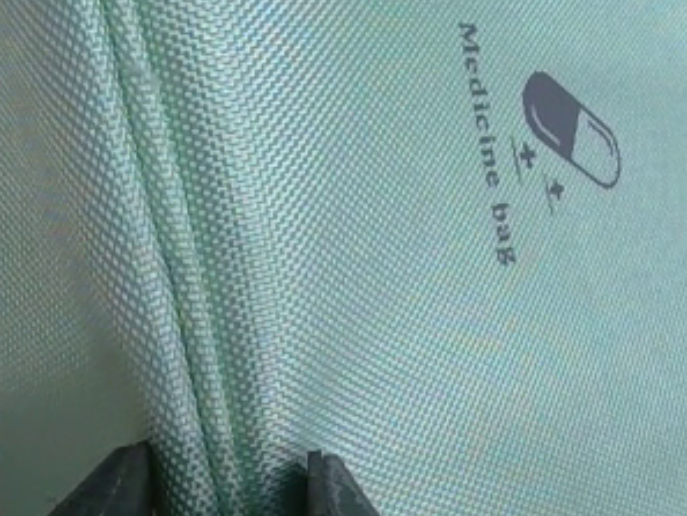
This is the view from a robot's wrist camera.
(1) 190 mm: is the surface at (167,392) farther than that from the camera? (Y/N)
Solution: N
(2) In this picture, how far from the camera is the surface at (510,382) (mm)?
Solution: ~182 mm
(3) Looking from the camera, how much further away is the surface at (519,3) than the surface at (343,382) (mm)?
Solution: ~54 mm
